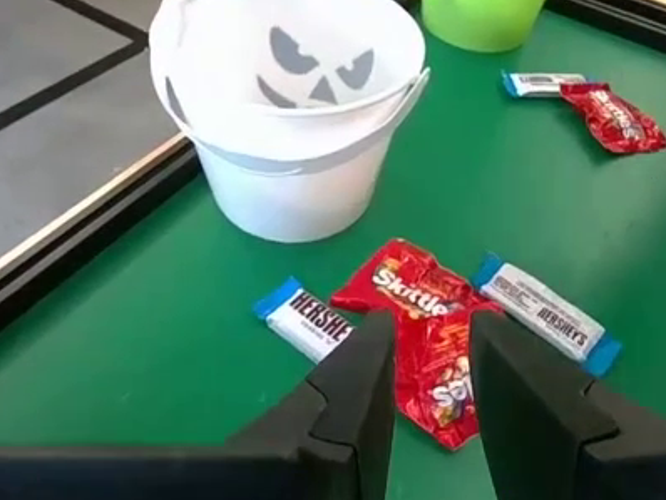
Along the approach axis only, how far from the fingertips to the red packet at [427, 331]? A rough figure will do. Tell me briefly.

171 millimeters from the fingertips.

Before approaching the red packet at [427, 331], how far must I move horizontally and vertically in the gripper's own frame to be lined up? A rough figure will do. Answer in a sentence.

You'd move 11 millimeters to the right and 94 millimeters down.

